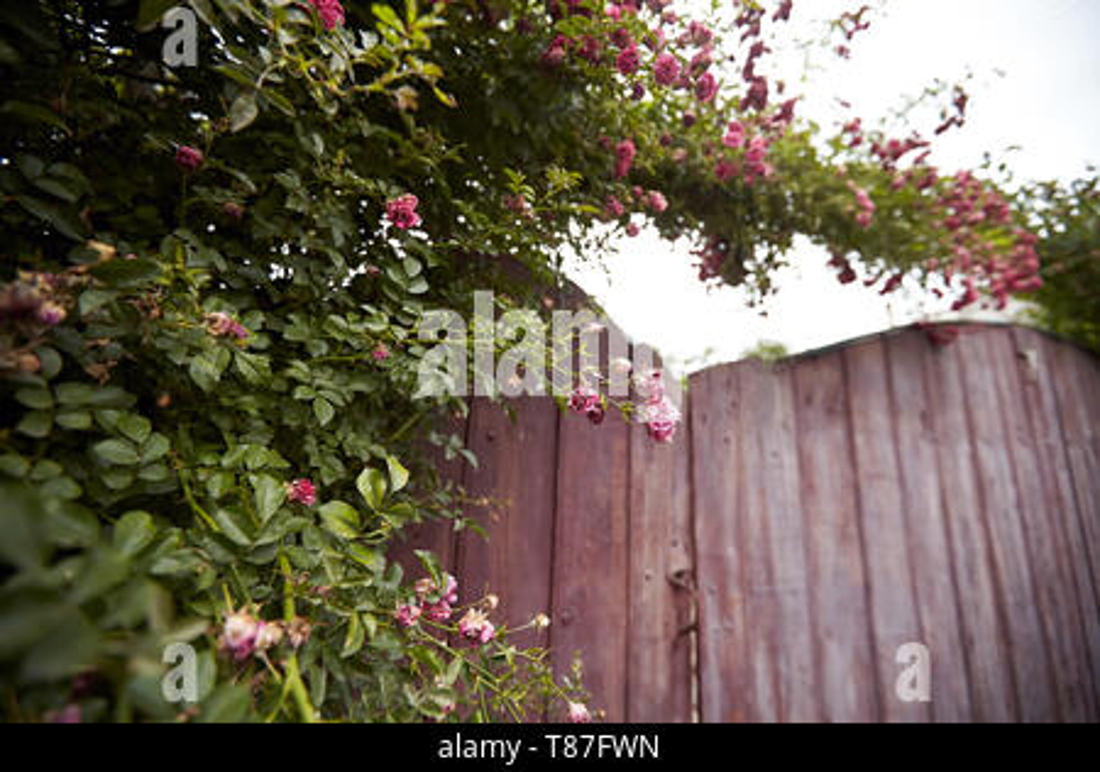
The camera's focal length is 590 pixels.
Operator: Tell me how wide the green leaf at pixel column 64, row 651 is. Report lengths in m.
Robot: ~0.028 meters
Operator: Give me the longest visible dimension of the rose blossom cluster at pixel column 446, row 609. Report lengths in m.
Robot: ~0.103 meters
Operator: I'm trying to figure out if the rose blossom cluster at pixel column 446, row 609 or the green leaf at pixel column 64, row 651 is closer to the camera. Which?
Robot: the green leaf
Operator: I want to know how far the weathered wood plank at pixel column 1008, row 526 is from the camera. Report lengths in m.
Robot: ~1.461 meters
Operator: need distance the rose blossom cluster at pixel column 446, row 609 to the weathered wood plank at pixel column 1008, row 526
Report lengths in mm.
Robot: ~1506 millimeters
